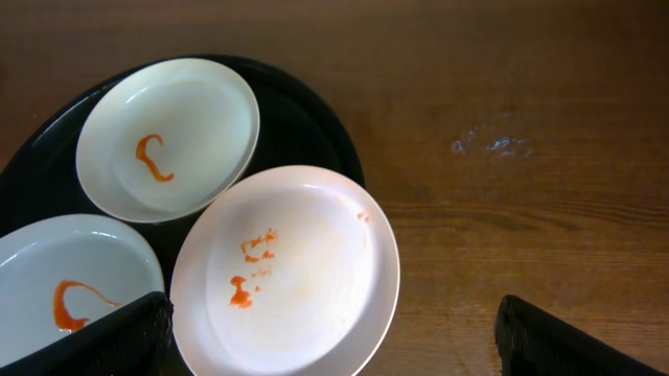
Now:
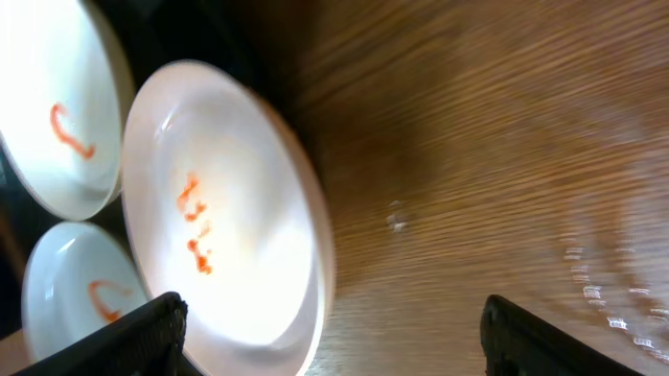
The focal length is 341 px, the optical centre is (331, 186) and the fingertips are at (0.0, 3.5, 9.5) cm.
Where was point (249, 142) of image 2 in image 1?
[340, 228]
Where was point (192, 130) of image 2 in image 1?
[294, 204]
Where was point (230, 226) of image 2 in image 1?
[290, 276]
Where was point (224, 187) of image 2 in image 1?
[299, 248]
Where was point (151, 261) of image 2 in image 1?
[182, 279]
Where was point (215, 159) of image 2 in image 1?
[302, 227]
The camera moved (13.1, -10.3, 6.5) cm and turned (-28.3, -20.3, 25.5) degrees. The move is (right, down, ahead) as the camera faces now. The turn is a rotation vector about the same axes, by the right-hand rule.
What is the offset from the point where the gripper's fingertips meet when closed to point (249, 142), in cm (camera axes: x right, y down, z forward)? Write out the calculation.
Match in image 1: (340, 228)
Lens distortion: small
Without the rotation = (340, 228) rotated by (28.3, 20.3, -25.5) degrees = (450, 13)
Disparity in x = 450 - 249 = 201 px
Pixels from centre = 450 - 331 = 119 px
Depth = (focal length · move right - pixels from centre · move ahead) / disparity = (341 · 13.1 - 119 · 6.5) / 201 = (4467.1 - 773.5) / 201 = 3693.6 / 201 = 18.4 cm
Right of the camera = (x - centre x) · depth / focal length = (249 - 331) · 18.4 / 341 = -4.4 cm
Down from the camera = (y - centre y) · depth / focal length = (142 - 186) · 18.4 / 341 = -2.4 cm
Offset = (right, down, depth) - fingertips = (-4.4, -2.4, 18.4) - (0.0, 3.5, 9.5) = (-4.4, -5.9, 8.9) cm
Would the fingertips close on that exact spot? no
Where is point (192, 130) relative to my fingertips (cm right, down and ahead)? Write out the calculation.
Match in image 1: (294, 204)
Lens distortion: small
Without the rotation = (294, 204) rotated by (28.3, 20.3, -25.5) degrees = (389, 15)
Disparity in x = 389 - 192 = 197 px
Pixels from centre = 389 - 331 = 58 px
Depth = (focal length · move right - pixels from centre · move ahead) / disparity = (341 · 13.1 - 58 · 6.5) / 197 = (4467.1 - 377) / 197 = 4090.1 / 197 = 20.8 cm
Right of the camera = (x - centre x) · depth / focal length = (192 - 331) · 20.8 / 341 = -8.5 cm
Down from the camera = (y - centre y) · depth / focal length = (130 - 186) · 20.8 / 341 = -3.4 cm
Offset = (right, down, depth) - fingertips = (-8.5, -3.4, 20.8) - (0.0, 3.5, 9.5) = (-8.5, -6.9, 11.3) cm
Would the fingertips close on that exact spot? no
